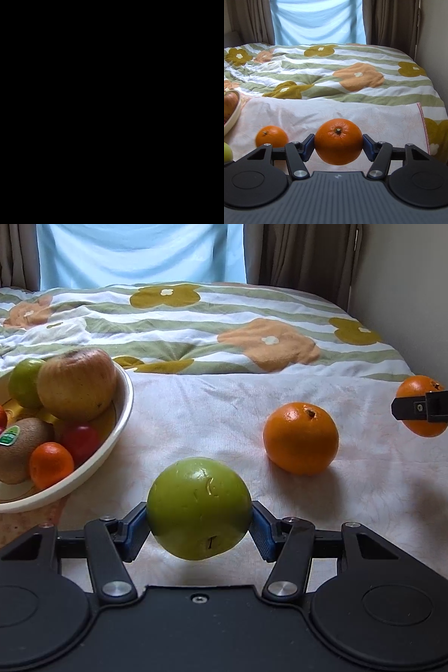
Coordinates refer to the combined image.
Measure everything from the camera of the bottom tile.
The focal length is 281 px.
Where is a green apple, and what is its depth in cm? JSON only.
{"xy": [199, 508], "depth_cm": 11.3}
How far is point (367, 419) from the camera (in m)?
0.262
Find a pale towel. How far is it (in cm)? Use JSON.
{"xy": [205, 416], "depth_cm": 25.7}
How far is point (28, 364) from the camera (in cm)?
23.1
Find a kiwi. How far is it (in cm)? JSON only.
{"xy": [17, 449], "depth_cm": 17.7}
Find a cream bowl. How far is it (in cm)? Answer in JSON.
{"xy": [41, 500], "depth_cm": 15.8}
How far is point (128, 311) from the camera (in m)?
0.857
